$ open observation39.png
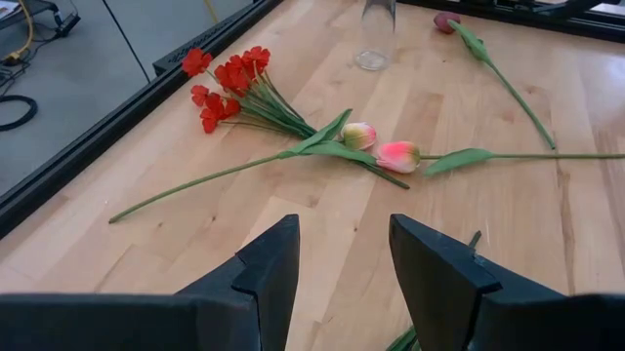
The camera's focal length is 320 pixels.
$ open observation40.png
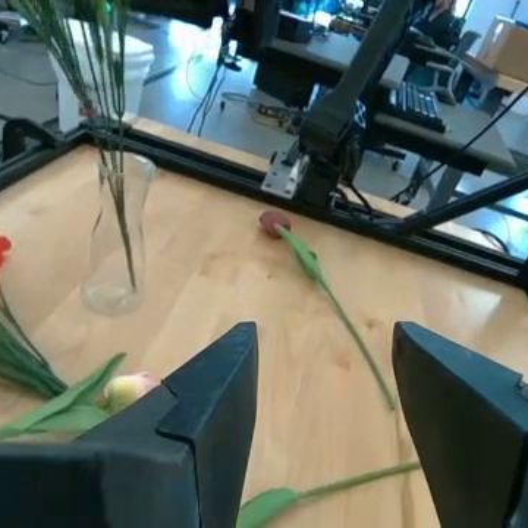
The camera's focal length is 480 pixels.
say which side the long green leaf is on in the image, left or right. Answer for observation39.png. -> Right.
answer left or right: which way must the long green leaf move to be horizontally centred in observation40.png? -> Right.
